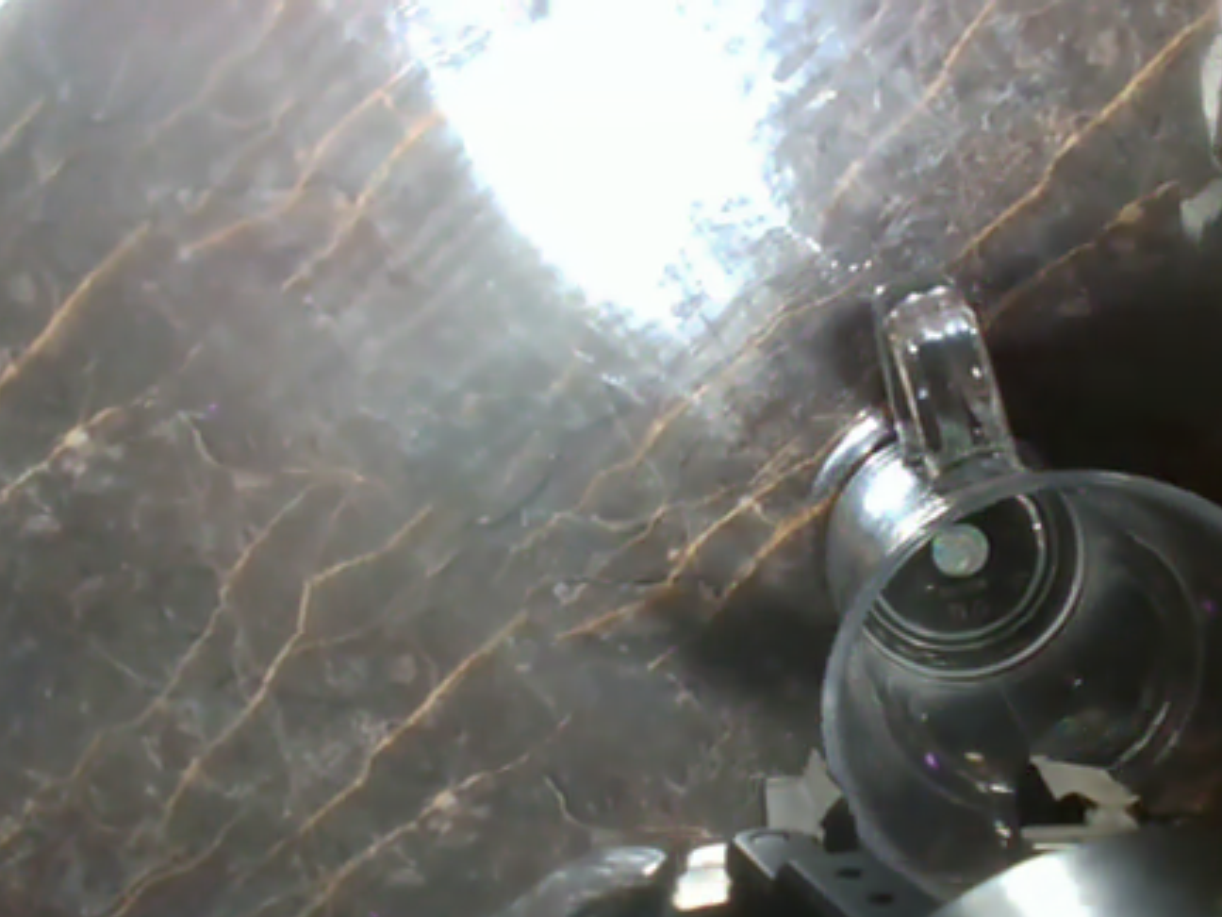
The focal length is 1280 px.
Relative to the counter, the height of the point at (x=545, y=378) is 0.0 centimetres.
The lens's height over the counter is 35.3 centimetres.
